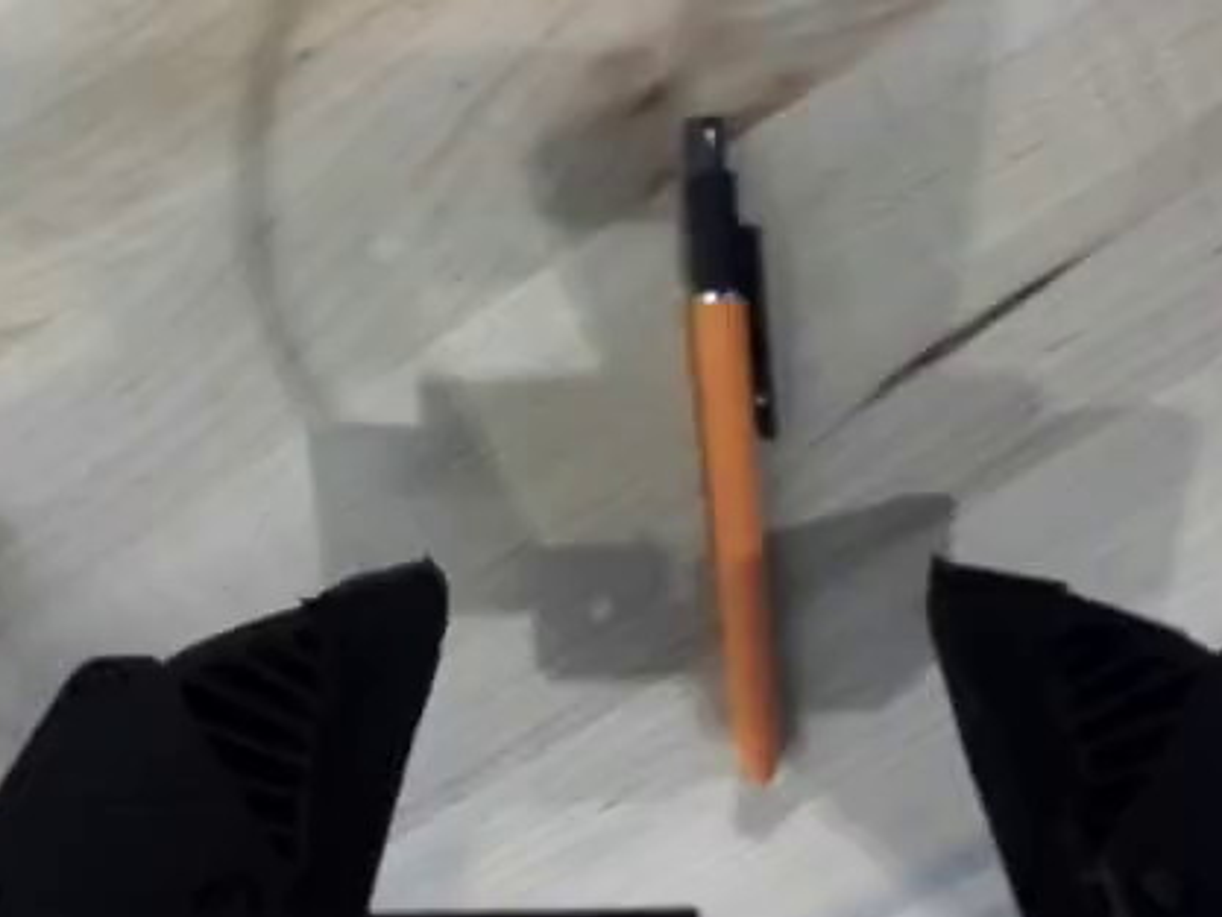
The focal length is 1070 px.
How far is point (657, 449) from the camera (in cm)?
22.8
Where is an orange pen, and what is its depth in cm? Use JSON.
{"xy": [731, 361], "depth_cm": 21.4}
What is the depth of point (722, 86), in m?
0.204
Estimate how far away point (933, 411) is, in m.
0.226
